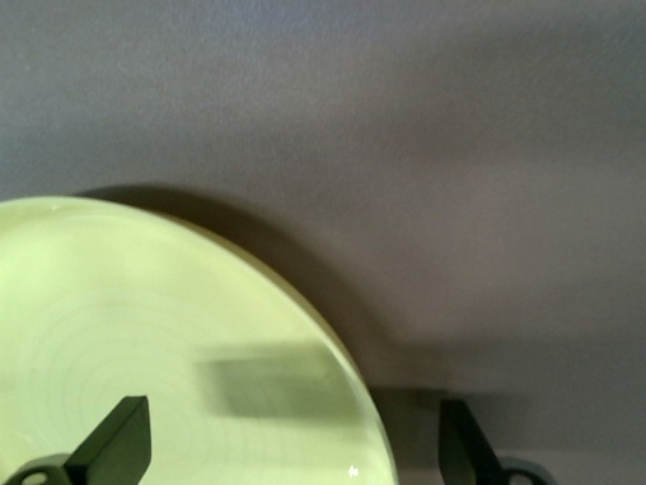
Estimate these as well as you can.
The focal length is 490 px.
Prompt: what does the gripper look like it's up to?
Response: it looks like it's lining up to grab the plate by its rim, with its open fingers on either side of the edge, though a single photo can't confirm that.

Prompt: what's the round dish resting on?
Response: it's resting on a plain greyish surface.

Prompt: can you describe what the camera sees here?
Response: a pale yellow-green plate fills the lower left, partly cut off by the edge of the photo, on a plain grey surface. two dark gripper fingers poke in from the bottom, one in front of the plate and one to the right of it. there are soft shadows on the plate and the surface, and nothing else is in view.

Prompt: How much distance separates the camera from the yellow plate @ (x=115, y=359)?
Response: 16.7 cm.

